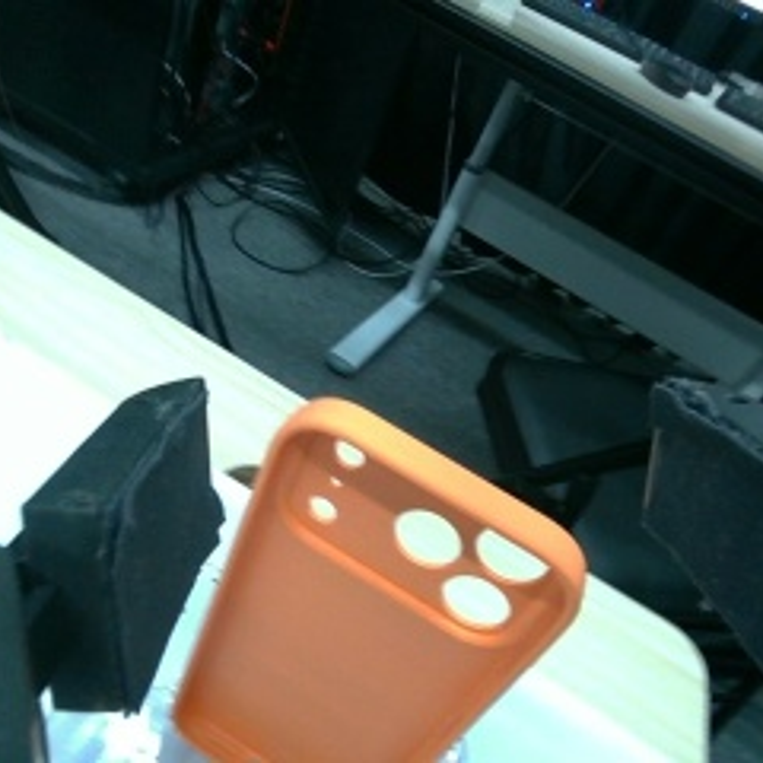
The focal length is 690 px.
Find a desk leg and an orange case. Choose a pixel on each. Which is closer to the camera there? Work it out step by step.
Desk leg: at (367, 338), depth ≈ 155.1 cm
Orange case: at (344, 672), depth ≈ 19.1 cm
Comparison: 19.1 < 155.1
Closer to the camera: orange case
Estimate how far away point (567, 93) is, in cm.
84.0
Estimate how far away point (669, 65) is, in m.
1.051
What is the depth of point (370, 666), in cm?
18.5
